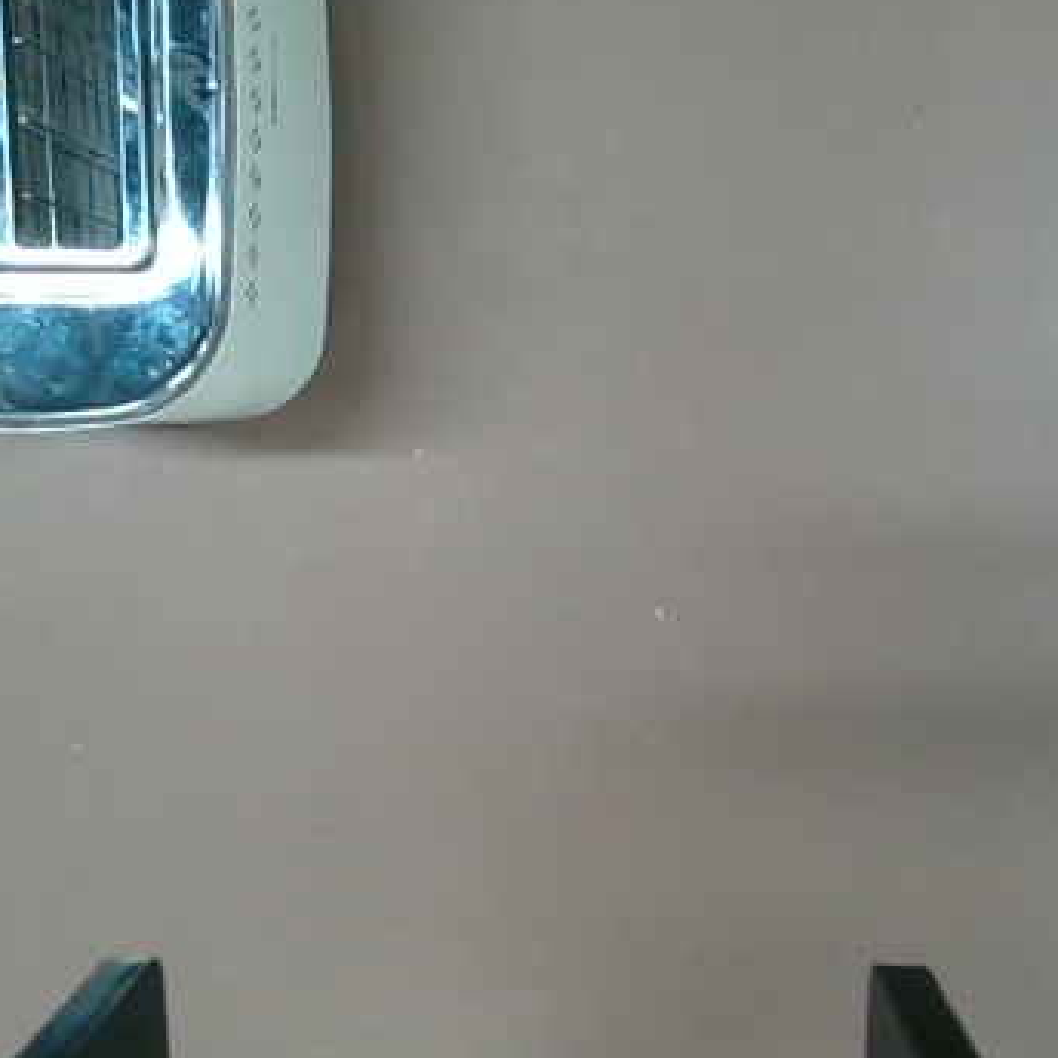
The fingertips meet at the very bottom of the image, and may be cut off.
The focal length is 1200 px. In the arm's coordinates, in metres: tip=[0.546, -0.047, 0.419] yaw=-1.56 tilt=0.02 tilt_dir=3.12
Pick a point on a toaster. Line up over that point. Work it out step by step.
Toaster: pixel (38, 50)
Spot straight below the gripper: (571, 620)
Offset right in the image ≈ -0.174 m
Offset up in the image ≈ 0.222 m
Image right, in the arm's axes = (cos(yaw), sin(yaw)) = (cos(-1.56), sin(-1.56)) = (0.011, -1.000)
Image up, in the arm's axes = (-sin(yaw), cos(yaw)) = (1.000, 0.011)
Move = offset right · image right + offset up · image up = -0.174 · (0.011, -1.000) + 0.222 · (1.000, 0.011) = (0.220, 0.176) m
Target = tip + move = (0.546, -0.047) + (0.220, 0.176) = (0.766, 0.129) m
Distance to move = √(0.220² + 0.176²) = 0.282 m
Lined up before the move (within 0.02 m)? 0.282 ≥ 0.02, so no
